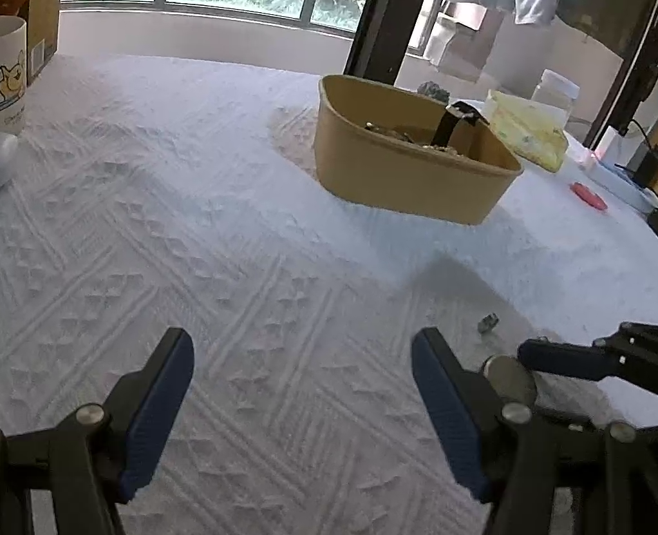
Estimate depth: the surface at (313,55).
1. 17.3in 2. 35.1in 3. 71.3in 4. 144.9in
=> 3
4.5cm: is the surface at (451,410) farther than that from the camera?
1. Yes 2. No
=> 1
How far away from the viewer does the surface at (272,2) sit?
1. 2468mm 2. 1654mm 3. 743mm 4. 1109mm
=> 2
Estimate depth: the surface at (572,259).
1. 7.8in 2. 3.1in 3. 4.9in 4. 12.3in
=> 4
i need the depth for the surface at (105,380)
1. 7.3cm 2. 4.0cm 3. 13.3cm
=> 3
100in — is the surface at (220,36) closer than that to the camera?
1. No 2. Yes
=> 2
